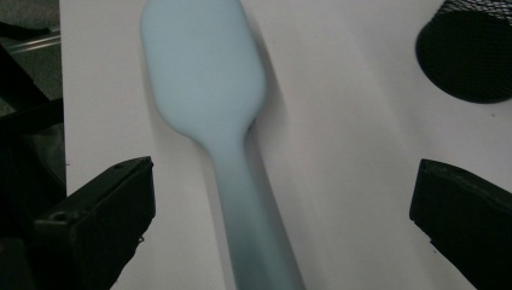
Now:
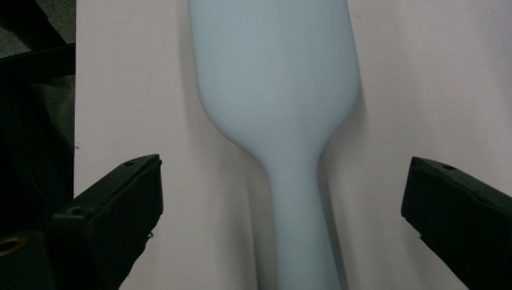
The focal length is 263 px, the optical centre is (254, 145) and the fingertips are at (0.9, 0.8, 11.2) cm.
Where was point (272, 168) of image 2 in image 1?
[211, 148]
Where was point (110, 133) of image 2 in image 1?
[94, 149]
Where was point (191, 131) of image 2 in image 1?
[156, 138]
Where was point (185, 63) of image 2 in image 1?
[148, 89]
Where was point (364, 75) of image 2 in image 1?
[283, 87]
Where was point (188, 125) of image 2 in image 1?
[154, 134]
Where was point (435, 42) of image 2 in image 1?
[330, 57]
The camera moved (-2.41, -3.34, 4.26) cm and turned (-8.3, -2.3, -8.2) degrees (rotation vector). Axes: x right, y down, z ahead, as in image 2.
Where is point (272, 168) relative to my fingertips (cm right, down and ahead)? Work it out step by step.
Match in image 1: (211, 148)
Lens distortion: small
Without the rotation = (211, 148) rotated by (8.3, 2.3, 8.2) degrees = (224, 104)
Shift in y = 104 - 168 = -64 px
Pixels from centre = 104 - 145 = -41 px
Depth = (focal length * move down - pixels from centre * move ahead) / shift = (263 * (-3.34) - (-41) * 4.26) / (-64) = (-878.42 - (-174.66)) / (-64) = -703.76 / (-64) = 11.0 cm
Right of the camera = (x - centre x) * depth / focal length = (272 - 254) * 11.0 / 263 = 0.8 cm
Down from the camera = (y - centre y) * depth / focal length = (168 - 145) * 11.0 / 263 = 1.0 cm
Offset = (right, down, depth) - fingertips = (0.8, 1.0, 11.0) - (0.9, 0.8, 11.2) = (-0.1, 0.2, -0.2) cm
Between the fingers? yes
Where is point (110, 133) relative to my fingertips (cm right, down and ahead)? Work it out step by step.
Match in image 1: (94, 149)
Lens distortion: small
Without the rotation = (94, 149) rotated by (8.3, 2.3, 8.2) degrees = (110, 89)
Shift in y = 89 - 133 = -44 px
Pixels from centre = 89 - 145 = -56 px
Depth = (focal length * move down - pixels from centre * move ahead) / shift = (263 * (-3.34) - (-56) * 4.26) / (-44) = (-878.42 - (-238.56)) / (-44) = -639.86 / (-44) = 14.5 cm
Right of the camera = (x - centre x) * depth / focal length = (110 - 254) * 14.5 / 263 = -7.9 cm
Down from the camera = (y - centre y) * depth / focal length = (133 - 145) * 14.5 / 263 = -0.7 cm
Offset = (right, down, depth) - fingertips = (-7.9, -0.7, 14.5) - (0.9, 0.8, 11.2) = (-8.8, -1.5, 3.3) cm
Between the fingers? no
